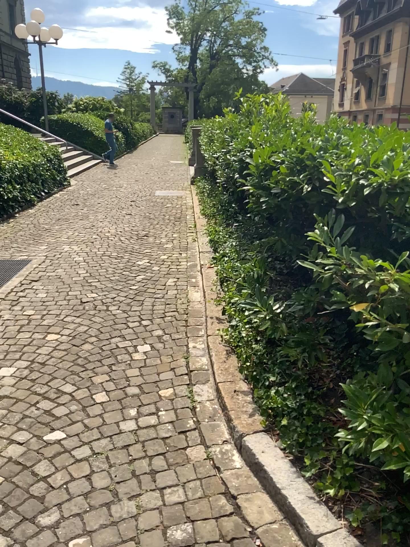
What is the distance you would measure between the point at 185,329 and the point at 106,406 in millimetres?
1051

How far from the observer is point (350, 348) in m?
2.63

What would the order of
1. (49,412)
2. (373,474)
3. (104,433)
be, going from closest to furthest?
(373,474)
(104,433)
(49,412)

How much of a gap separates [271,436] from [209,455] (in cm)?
30

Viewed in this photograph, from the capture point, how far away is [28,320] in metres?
3.58

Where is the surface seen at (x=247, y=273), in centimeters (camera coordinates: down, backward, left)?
(4, -269, -26)

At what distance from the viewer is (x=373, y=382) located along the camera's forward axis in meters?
1.59

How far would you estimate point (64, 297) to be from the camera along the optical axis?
4.01 meters

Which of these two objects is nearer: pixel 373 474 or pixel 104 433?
pixel 373 474

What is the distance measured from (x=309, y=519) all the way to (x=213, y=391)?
1.00 metres

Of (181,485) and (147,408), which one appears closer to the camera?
(181,485)

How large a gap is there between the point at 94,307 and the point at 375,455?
2.74 m

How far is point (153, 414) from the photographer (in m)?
2.43

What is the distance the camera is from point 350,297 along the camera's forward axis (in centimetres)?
178

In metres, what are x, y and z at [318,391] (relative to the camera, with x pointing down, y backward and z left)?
(0.63, -2.32, -0.58)

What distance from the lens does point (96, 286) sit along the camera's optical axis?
4.23 m

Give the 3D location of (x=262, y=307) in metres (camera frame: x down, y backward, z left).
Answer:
(0.23, -2.59, -0.33)

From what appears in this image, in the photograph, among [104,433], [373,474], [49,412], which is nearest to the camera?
[373,474]

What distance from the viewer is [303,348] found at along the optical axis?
2.35 m

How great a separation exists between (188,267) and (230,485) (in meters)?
2.96

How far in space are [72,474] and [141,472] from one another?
0.30 m

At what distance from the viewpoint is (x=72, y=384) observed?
271cm
